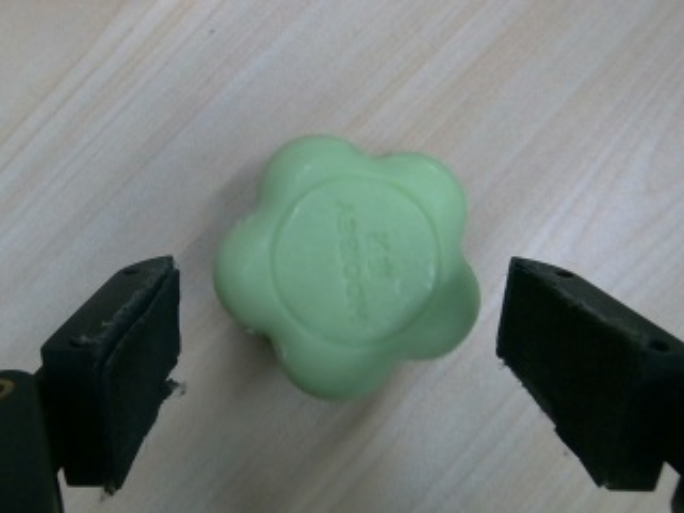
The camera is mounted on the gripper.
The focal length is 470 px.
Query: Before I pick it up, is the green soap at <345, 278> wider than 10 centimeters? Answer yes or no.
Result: No
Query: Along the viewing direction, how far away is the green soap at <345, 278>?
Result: I'd estimate 4.1 inches.
